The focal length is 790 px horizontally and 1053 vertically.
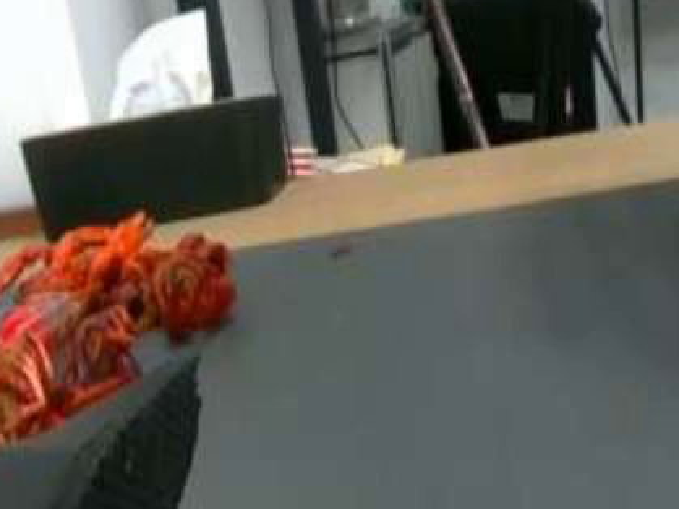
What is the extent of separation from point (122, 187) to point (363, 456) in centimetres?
55.8

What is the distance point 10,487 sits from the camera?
9.2 cm

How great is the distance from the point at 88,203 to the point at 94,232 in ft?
0.85

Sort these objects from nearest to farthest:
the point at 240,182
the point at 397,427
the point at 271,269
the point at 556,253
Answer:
the point at 397,427 → the point at 556,253 → the point at 271,269 → the point at 240,182

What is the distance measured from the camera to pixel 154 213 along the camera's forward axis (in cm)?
80.0

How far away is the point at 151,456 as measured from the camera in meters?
0.11

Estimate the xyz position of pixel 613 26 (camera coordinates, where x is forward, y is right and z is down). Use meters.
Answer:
(2.500, 0.894, -0.557)

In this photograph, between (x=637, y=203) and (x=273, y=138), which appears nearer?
(x=637, y=203)

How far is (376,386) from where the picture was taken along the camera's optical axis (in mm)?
351

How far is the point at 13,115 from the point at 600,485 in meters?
0.80

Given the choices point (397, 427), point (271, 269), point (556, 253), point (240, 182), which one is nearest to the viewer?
point (397, 427)

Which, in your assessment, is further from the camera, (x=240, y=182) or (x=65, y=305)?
(x=240, y=182)

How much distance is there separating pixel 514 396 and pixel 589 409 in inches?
1.35

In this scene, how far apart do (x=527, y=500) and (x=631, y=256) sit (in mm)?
214

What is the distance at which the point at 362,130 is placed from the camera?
189.2 cm

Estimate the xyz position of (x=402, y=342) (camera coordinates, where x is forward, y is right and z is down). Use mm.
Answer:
(387, 32, 33)

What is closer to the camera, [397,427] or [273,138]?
[397,427]

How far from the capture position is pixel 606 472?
24.6 centimetres

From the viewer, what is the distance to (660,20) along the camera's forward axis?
2470 millimetres

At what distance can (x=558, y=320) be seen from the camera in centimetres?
36.6

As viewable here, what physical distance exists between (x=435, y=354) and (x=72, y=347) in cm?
18.8

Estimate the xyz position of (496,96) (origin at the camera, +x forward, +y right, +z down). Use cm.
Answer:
(273.5, 55.6, -41.3)

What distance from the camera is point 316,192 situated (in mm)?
799
